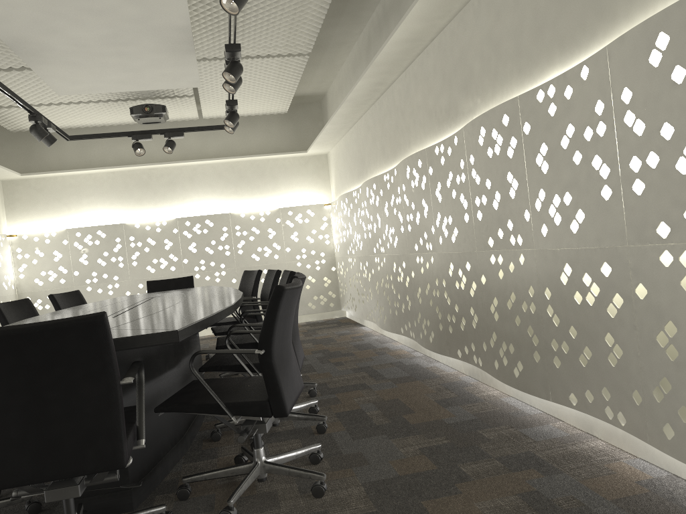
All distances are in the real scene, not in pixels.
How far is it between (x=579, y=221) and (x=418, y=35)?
1.76 m

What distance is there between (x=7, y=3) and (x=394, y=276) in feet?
9.97

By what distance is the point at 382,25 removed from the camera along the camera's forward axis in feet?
14.7

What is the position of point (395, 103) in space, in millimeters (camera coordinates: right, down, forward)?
(389, -1137, 4394)

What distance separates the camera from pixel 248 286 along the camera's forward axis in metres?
4.94

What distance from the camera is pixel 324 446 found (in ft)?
8.52

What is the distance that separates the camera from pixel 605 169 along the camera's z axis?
82.6 inches

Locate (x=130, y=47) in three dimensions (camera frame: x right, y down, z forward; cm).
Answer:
(-123, -122, 345)

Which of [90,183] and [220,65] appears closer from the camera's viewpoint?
[220,65]

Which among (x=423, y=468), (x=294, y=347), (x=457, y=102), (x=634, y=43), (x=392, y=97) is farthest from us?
(x=392, y=97)

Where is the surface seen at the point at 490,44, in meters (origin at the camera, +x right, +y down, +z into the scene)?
(0.70, -1.02, 2.84)

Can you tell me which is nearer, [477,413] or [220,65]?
[477,413]

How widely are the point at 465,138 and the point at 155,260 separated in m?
4.82

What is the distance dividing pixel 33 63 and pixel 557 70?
297cm

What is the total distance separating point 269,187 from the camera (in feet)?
23.6

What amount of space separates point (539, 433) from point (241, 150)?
17.9 ft

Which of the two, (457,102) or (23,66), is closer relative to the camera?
(457,102)

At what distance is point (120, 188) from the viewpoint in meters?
6.86

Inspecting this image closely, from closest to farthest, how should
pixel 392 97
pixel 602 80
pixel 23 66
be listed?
pixel 602 80
pixel 392 97
pixel 23 66

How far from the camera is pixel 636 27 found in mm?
1748

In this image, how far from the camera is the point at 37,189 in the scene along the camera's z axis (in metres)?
6.69

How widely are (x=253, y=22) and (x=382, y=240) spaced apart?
6.42 feet

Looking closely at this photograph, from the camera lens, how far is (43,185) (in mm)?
6702
